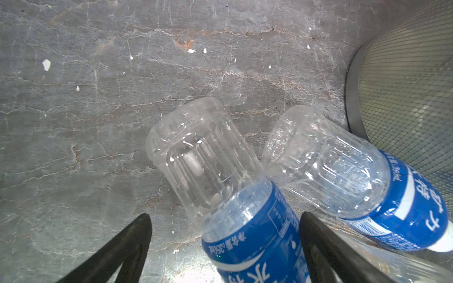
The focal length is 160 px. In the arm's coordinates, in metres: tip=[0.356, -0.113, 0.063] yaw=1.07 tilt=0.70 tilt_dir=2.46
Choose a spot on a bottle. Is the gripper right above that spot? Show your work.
Bottle: pixel (320, 162)
Where the gripper would land: (225, 225)
Gap right in the picture ≈ 0.061 m
Gap up in the picture ≈ 0.034 m
Picture right, in the arm's axes = (cos(yaw), sin(yaw)) = (cos(1.07), sin(1.07)) = (0.480, 0.877)
Picture up, in the arm's axes = (-sin(yaw), cos(yaw)) = (-0.877, 0.480)
Move = gap right × picture right + gap up × picture up = 0.061 × (0.480, 0.877) + 0.034 × (-0.877, 0.480) = (-0.001, 0.070) m
New position = tip + move = (0.356, -0.113) + (-0.001, 0.070) = (0.355, -0.043) m
Length of the move = √((-0.001)² + 0.070²) = 0.070 m
Lined up (within 0.02 m)? 0.070 ≥ 0.02, so no
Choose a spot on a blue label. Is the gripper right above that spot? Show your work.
Blue label: pixel (258, 255)
Where the gripper would land: (225, 225)
Gap right in the picture ≈ 0.017 m
Gap up in the picture ≈ -0.011 m
Picture right, in the arm's axes = (cos(yaw), sin(yaw)) = (cos(1.07), sin(1.07)) = (0.480, 0.877)
Picture up, in the arm's axes = (-sin(yaw), cos(yaw)) = (-0.877, 0.480)
Move = gap right × picture right + gap up × picture up = 0.017 × (0.480, 0.877) + (-0.011) × (-0.877, 0.480) = (0.018, 0.010) m
New position = tip + move = (0.356, -0.113) + (0.018, 0.010) = (0.374, -0.103) m
Length of the move = √(0.018² + 0.010²) = 0.021 m
Lined up (within 0.02 m)? 0.021 ≥ 0.02, so no
